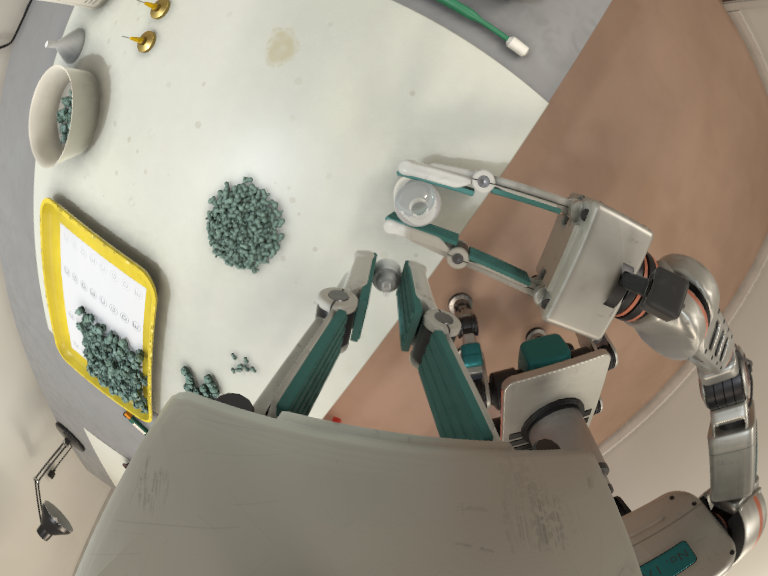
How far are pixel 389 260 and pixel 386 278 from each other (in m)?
0.02

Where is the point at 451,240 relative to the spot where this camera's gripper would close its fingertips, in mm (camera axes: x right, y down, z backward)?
(49, -34, -48)

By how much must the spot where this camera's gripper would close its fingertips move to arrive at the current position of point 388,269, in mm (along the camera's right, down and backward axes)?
(1, -10, -4)

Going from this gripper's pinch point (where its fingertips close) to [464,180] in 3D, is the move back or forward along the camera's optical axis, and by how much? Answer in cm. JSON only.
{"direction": "forward", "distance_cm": 2.8}

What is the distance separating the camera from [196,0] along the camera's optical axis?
0.16 meters

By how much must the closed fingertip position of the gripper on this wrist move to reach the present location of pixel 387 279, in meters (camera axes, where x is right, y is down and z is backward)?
(0.001, -0.004, -0.001)

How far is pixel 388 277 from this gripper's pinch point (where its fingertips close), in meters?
0.005

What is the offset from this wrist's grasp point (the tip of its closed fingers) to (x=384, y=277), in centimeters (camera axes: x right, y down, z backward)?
(-0.1, -0.5, -0.1)

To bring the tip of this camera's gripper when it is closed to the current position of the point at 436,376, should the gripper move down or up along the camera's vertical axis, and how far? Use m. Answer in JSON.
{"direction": "down", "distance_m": 0.035}

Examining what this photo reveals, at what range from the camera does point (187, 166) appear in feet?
0.82

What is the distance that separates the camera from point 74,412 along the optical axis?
0.54 meters

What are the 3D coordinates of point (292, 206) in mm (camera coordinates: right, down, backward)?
(-86, -77, -272)

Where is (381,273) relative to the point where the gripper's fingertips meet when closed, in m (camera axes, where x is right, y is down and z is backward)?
(-0.003, -0.008, -0.003)

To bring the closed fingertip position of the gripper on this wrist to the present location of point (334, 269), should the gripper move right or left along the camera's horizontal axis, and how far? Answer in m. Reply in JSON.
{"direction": "left", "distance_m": 0.051}

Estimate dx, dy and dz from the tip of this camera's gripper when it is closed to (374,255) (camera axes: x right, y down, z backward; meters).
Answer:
(-0.007, -0.018, -0.005)

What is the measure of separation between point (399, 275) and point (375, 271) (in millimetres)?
14

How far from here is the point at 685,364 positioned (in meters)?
1.38

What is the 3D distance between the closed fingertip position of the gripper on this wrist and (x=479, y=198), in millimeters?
152

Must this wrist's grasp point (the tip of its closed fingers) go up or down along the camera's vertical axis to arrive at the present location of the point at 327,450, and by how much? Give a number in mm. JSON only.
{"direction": "down", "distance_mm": 28}

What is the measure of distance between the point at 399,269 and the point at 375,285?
0.02 metres
